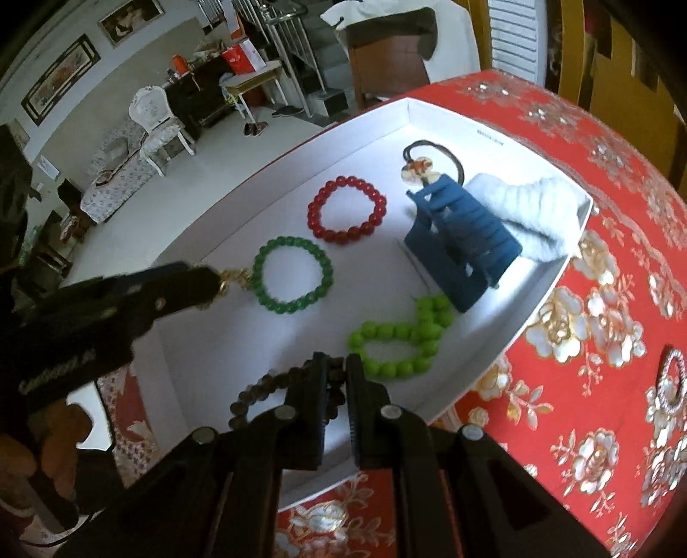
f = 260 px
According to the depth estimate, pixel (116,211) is 2328 millimeters from the camera.
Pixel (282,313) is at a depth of 170 millimeters.
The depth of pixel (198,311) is 193 millimeters.
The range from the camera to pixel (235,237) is 219 millimeters.
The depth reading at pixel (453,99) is 254 millimeters.
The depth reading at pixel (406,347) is 139 millimeters.
